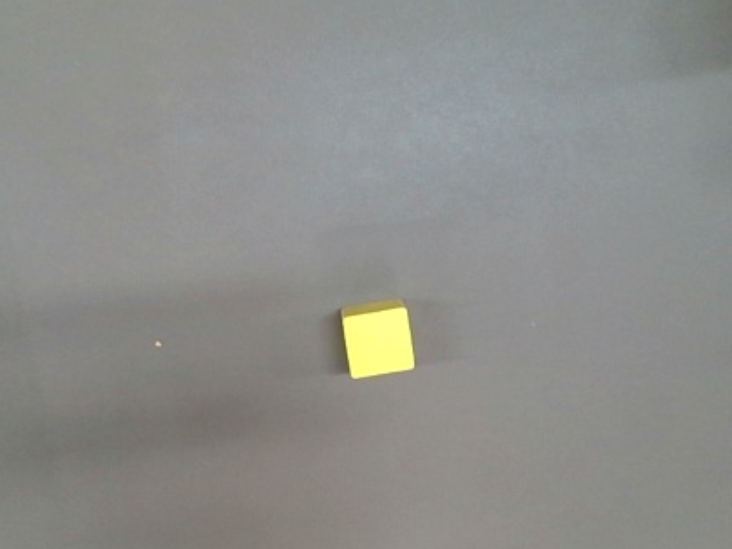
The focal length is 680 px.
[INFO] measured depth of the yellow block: 0.520 m
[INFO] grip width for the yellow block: 0.048 m
